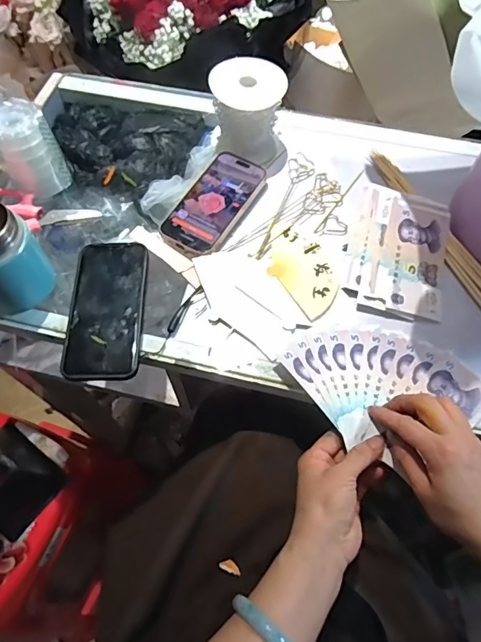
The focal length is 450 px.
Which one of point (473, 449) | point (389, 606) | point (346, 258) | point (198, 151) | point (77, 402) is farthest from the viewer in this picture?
point (77, 402)

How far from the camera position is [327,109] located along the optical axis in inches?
44.98

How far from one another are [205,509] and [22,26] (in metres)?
1.18

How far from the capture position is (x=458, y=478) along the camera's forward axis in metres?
0.34

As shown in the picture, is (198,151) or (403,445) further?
(198,151)

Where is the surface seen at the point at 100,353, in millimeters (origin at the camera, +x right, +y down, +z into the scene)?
(-139, 32, 447)

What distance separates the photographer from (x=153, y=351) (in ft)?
1.53

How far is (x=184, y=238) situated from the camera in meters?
0.52

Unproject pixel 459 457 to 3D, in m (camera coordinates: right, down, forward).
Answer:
(0.168, 0.104, 0.346)

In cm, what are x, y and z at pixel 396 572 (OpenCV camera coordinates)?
(15.0, 24.2, 43.4)

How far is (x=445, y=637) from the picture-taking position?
417 mm

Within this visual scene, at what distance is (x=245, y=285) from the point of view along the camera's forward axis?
1.611ft

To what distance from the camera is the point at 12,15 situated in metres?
1.06

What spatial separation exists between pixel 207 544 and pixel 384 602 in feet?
0.60

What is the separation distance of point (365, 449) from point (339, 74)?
3.272ft

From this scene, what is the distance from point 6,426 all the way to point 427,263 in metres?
0.68

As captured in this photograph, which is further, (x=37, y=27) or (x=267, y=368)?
(x=37, y=27)

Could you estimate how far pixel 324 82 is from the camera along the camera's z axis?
1.11 m

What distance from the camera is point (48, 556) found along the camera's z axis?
0.70 metres

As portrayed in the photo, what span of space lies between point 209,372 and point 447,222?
320 mm

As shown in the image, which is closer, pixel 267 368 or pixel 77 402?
pixel 267 368

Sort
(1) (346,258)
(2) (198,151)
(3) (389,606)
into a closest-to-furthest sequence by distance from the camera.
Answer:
(3) (389,606), (1) (346,258), (2) (198,151)

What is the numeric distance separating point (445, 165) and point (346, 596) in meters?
0.49
